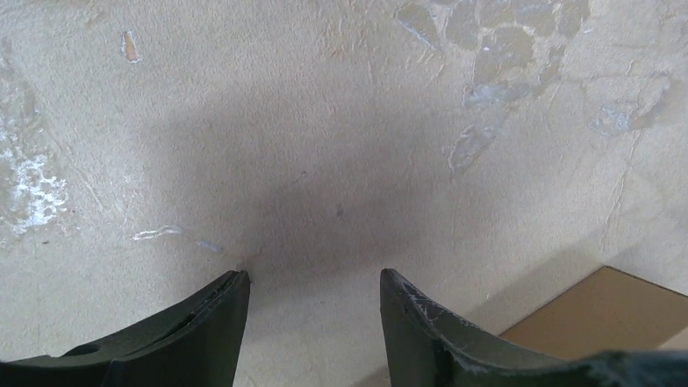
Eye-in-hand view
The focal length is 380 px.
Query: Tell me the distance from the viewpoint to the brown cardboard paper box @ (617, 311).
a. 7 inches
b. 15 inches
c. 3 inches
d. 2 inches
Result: a.
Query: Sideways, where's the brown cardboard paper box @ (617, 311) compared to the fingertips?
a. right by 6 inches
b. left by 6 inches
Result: a.
